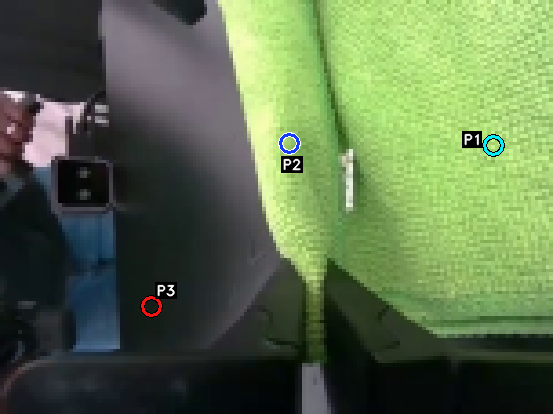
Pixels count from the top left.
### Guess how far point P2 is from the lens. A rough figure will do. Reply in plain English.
I'd say 0.11 meters.

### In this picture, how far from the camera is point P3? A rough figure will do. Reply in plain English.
0.28 meters.

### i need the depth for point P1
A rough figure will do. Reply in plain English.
I'd estimate 0.10 meters.

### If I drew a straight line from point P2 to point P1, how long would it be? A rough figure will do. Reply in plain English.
Straight line: 0.06 meters.

